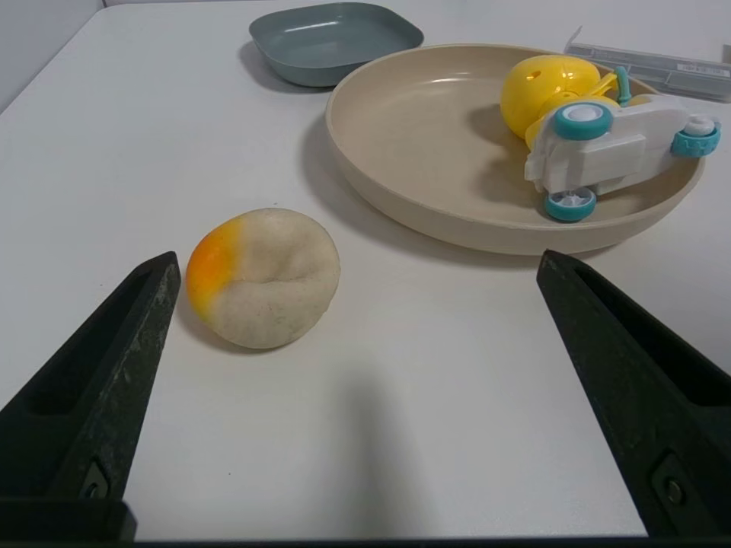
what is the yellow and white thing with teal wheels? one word toy
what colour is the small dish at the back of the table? grey-green
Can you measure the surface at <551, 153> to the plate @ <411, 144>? 10.1 centimetres
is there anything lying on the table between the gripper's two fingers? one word yes
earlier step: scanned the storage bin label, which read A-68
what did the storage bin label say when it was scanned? it said A-68
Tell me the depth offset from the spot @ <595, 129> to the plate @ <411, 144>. 9.3 centimetres
